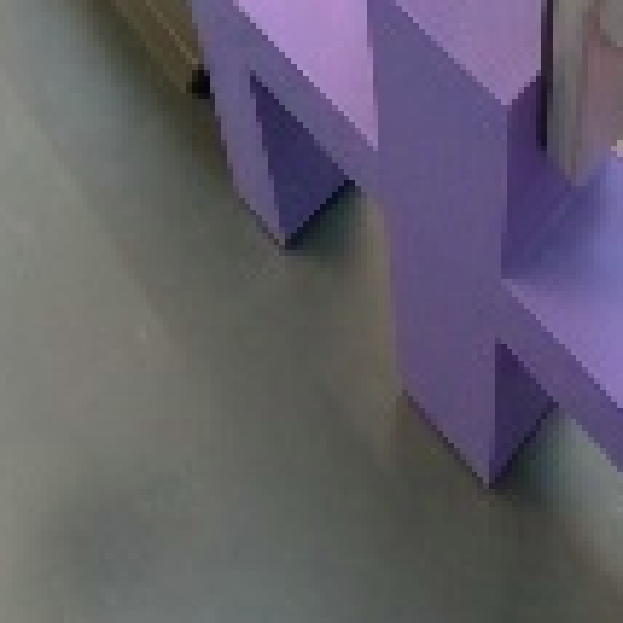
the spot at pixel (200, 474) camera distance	22.3cm
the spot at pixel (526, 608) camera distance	19.8cm
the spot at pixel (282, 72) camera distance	18.8cm
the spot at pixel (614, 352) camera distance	14.6cm
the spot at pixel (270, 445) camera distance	22.3cm
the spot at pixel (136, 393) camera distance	23.4cm
